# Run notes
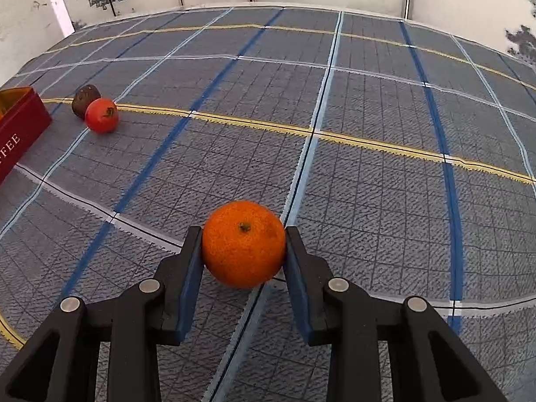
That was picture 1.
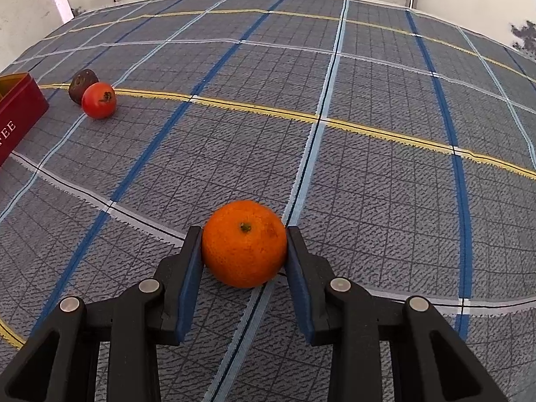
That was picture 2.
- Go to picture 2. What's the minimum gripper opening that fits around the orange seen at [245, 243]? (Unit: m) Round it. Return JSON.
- {"value_m": 0.03}
